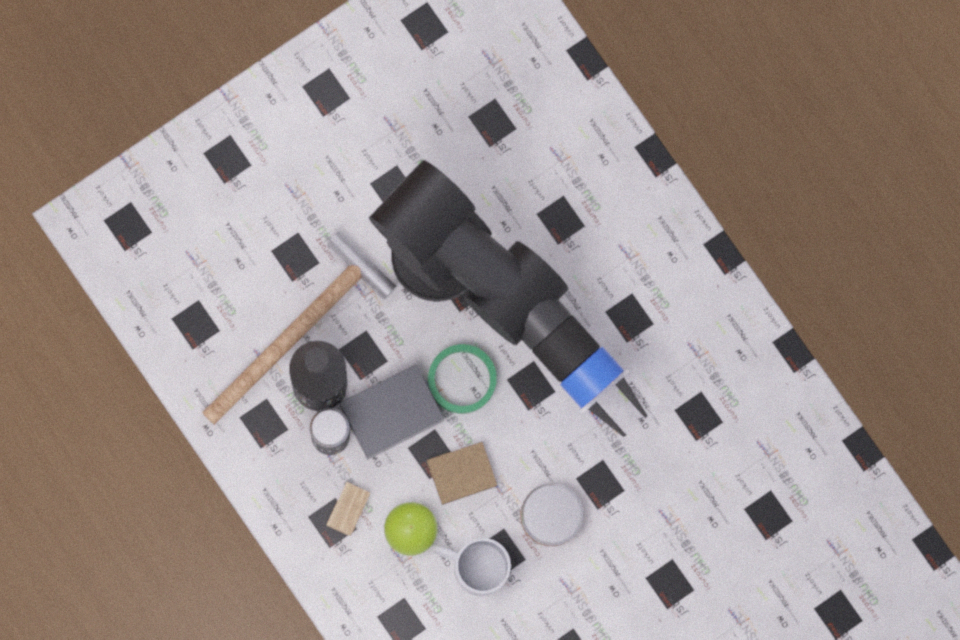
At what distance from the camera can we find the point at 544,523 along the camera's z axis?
471.4cm

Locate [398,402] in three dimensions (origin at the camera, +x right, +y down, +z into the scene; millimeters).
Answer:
(-110, 112, 4714)

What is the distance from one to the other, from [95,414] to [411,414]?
1.11 m

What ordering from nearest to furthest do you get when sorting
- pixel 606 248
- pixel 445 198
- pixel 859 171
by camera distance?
pixel 445 198 < pixel 606 248 < pixel 859 171

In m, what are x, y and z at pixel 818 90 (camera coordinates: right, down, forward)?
(0.564, -0.382, 5.791)

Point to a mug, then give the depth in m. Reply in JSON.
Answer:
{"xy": [478, 566], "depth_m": 4.735}

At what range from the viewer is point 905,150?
578.3 cm

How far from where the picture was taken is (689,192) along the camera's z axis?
4.81 metres

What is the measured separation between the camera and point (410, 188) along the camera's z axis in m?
4.51

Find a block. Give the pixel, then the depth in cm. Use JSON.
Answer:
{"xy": [348, 509], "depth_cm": 471.7}

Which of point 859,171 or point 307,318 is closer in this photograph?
point 307,318

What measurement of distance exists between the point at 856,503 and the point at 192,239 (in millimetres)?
981

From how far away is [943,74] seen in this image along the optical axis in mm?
5801

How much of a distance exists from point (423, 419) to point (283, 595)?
102.8cm

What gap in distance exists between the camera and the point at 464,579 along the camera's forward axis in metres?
4.73

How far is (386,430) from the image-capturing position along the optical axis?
4709 mm

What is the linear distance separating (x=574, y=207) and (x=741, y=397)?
1.144ft

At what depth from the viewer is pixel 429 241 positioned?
14.799 ft

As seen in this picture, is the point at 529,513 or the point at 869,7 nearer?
the point at 529,513
